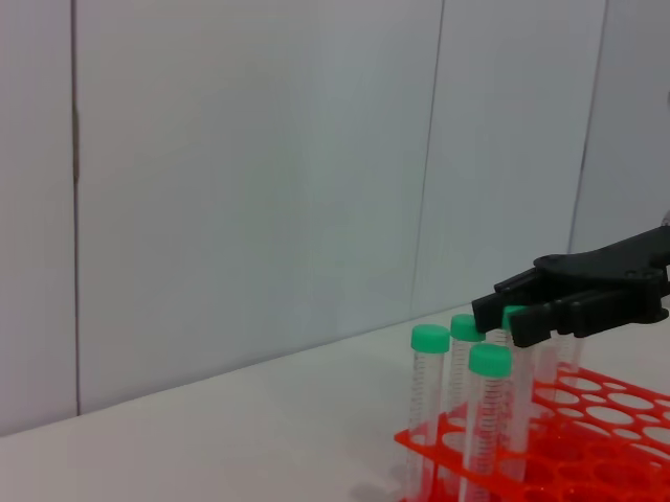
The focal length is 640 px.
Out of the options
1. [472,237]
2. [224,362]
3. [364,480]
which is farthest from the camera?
[472,237]

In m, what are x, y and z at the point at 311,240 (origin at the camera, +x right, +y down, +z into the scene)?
(-0.016, -0.013, 0.607)

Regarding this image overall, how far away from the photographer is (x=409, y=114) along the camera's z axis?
0.67m

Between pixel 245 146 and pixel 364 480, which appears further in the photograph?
pixel 245 146

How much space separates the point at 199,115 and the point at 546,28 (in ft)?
1.72

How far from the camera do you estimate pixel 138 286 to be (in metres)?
0.49

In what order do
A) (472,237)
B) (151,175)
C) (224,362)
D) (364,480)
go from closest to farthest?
(364,480) → (151,175) → (224,362) → (472,237)

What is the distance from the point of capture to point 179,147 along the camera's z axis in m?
0.49

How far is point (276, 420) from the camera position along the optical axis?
48.5 cm

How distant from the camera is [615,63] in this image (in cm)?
91.9

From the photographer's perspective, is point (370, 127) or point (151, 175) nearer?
point (151, 175)

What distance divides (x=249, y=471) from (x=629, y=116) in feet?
2.52

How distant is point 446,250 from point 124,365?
41.5cm

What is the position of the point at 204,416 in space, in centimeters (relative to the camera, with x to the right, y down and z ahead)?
(-9.3, 12.3, 48.4)

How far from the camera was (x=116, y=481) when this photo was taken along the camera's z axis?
15.49 inches

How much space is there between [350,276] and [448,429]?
0.29m

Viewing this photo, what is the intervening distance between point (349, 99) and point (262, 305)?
0.689 ft

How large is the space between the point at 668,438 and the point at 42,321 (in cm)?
42.0

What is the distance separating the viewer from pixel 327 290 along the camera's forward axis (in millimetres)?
637

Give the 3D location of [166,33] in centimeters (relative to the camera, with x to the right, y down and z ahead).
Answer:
(-11.6, -15.8, 46.2)

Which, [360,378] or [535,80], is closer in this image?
[360,378]

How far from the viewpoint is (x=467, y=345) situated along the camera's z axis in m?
0.37

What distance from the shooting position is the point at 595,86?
3.085 feet
